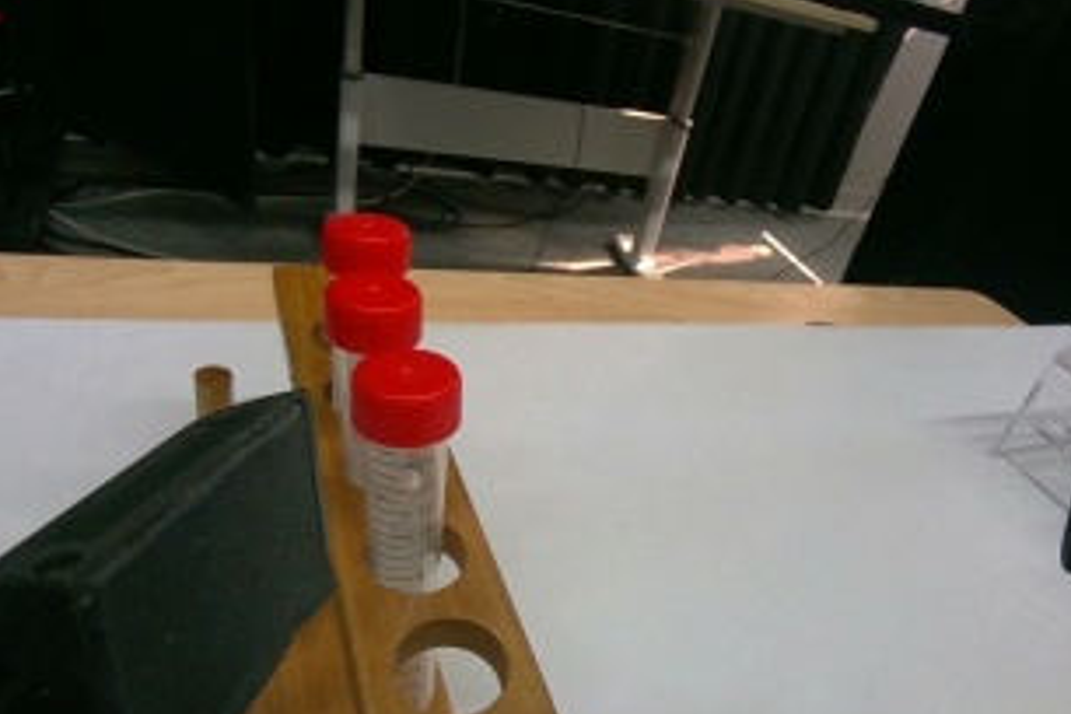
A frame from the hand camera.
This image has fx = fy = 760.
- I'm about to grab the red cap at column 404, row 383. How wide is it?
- 1.9 centimetres.
